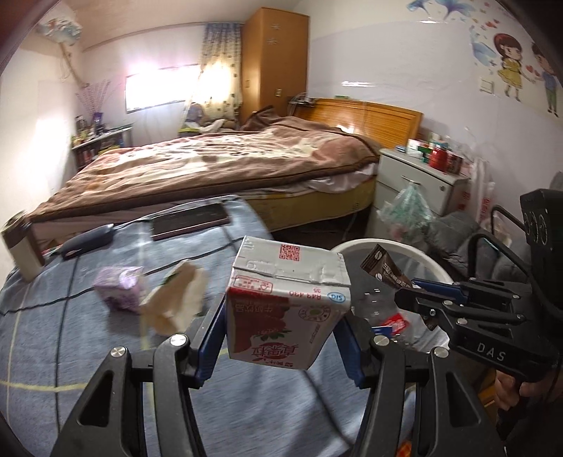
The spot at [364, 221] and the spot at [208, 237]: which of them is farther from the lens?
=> spot at [364, 221]
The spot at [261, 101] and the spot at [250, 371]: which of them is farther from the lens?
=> spot at [261, 101]
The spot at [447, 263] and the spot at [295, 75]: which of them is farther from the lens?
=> spot at [295, 75]
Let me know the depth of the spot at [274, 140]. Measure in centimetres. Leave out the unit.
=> 150.2
